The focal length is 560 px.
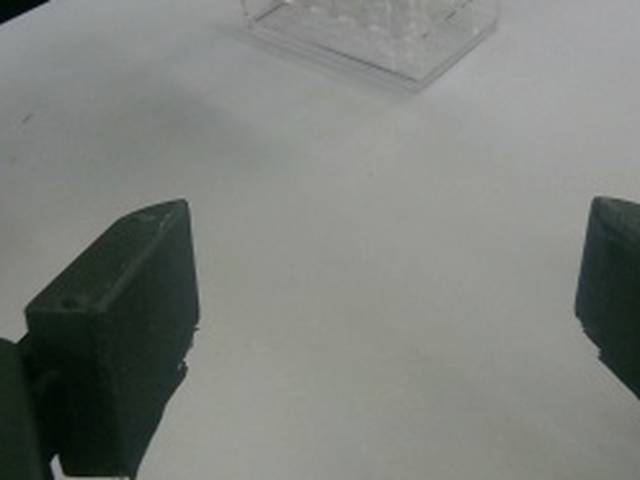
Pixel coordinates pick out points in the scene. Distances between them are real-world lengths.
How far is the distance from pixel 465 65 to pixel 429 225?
0.127 m

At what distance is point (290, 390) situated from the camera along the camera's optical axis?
0.210 metres

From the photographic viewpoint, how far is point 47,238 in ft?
0.948

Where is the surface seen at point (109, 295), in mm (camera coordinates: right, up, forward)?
(-27, -7, 72)

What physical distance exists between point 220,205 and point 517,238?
143 millimetres

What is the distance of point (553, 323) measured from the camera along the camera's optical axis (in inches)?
8.20

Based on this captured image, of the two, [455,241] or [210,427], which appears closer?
[210,427]

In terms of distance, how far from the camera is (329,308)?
0.759 feet

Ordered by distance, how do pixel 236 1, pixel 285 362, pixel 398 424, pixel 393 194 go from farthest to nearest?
pixel 236 1 > pixel 393 194 > pixel 285 362 > pixel 398 424

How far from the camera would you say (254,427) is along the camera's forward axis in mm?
203

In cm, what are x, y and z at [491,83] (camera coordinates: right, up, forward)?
(9.6, 8.8, 31.0)

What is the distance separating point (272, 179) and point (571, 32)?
0.669 feet

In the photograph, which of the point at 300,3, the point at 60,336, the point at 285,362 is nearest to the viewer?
the point at 60,336

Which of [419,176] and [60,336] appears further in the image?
[419,176]

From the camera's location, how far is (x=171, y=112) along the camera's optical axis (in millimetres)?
344

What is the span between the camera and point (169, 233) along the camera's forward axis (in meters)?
0.091

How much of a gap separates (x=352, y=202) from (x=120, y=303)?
7.90 inches

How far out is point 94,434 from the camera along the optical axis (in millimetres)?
73

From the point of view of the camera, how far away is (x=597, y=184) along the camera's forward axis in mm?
249

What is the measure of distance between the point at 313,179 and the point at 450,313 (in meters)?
0.103

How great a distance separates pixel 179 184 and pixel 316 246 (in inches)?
3.58

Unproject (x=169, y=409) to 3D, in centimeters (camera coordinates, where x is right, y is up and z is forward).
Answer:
(-5.7, -6.4, 21.4)

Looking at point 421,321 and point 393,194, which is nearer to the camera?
point 421,321
